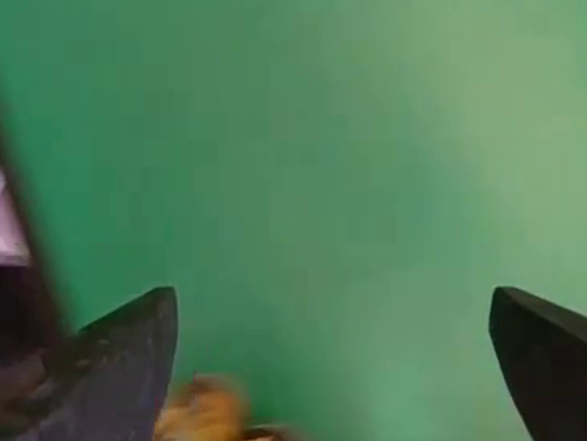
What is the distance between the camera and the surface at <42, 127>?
31.9 cm
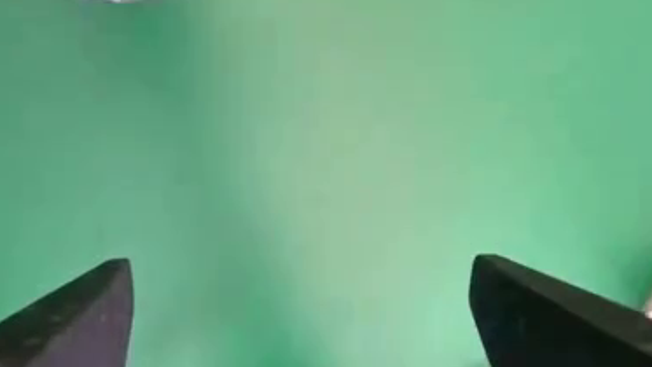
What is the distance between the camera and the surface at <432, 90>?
24.3 cm
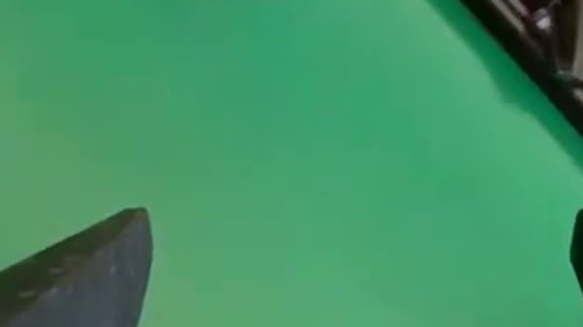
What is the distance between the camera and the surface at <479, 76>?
35.1 cm
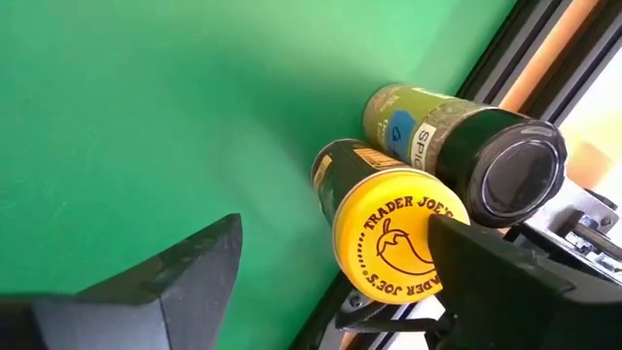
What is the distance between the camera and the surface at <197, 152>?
19.1 cm
